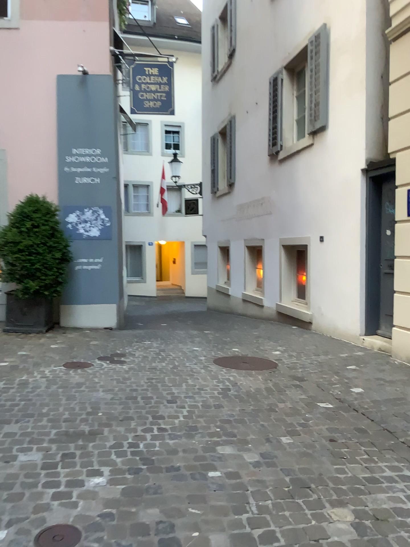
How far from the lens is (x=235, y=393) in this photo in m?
3.78

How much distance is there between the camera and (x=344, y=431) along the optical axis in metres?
3.04

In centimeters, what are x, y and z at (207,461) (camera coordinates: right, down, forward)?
(2, 109, 255)

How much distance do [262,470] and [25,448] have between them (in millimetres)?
1355

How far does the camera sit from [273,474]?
7.99ft

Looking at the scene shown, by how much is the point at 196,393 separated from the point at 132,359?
53.8 inches

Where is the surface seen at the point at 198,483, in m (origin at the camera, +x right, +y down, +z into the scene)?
(-0.03, 1.10, 2.31)

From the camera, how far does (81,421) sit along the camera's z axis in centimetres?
302

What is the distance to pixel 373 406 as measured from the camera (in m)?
3.53

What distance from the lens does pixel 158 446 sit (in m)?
2.70

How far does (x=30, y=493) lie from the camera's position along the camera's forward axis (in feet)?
7.04

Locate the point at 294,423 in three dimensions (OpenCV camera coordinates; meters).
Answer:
(0.63, 1.08, 3.15)

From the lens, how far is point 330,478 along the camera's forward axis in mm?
2420

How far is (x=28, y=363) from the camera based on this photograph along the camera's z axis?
4512 mm
